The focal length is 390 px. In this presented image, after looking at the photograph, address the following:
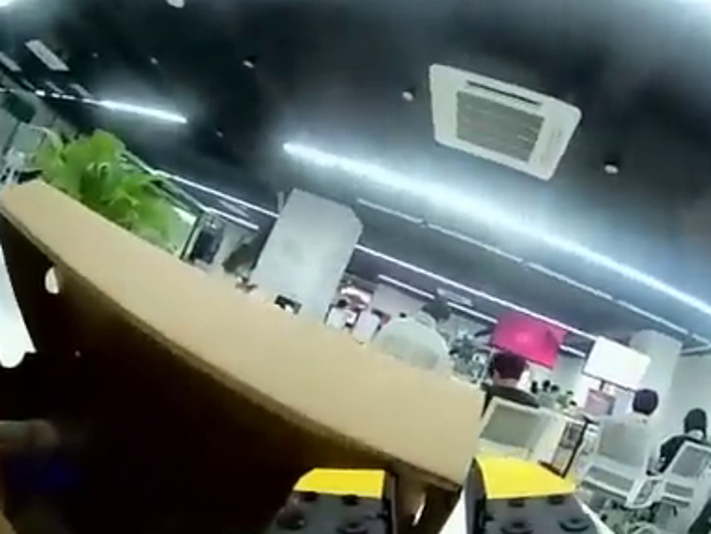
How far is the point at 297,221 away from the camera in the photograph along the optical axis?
16.634 feet

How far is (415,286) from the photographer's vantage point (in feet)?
16.112

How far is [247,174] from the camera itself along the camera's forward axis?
16.698ft

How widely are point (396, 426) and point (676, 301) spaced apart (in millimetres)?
4847

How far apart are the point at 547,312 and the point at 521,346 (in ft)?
5.774

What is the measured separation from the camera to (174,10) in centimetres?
244.3

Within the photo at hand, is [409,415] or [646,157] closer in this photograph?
[409,415]

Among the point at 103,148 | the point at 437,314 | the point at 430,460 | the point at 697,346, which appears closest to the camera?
the point at 430,460

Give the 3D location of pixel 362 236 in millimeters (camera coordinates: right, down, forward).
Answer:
(93, -387, 4943)

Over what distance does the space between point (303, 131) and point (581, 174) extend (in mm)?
2589

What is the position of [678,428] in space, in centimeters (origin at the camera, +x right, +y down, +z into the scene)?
(395.5, 204.6, 334.7)

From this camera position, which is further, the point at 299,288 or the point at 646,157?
the point at 299,288

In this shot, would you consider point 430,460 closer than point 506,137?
Yes

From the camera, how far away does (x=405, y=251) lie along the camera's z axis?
4780mm

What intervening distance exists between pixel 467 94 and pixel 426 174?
1.453 metres

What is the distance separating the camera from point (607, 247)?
3.215 metres

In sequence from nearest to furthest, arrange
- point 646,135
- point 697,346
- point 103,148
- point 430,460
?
point 430,460, point 103,148, point 646,135, point 697,346

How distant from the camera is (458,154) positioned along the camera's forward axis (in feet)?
9.884

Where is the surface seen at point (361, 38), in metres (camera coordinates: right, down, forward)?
(-0.017, -1.469, 2.221)

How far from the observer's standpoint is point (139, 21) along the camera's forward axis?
8.728 ft

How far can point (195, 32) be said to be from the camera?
2690 millimetres

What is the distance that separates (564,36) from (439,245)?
3309 millimetres

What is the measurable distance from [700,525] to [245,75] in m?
5.601
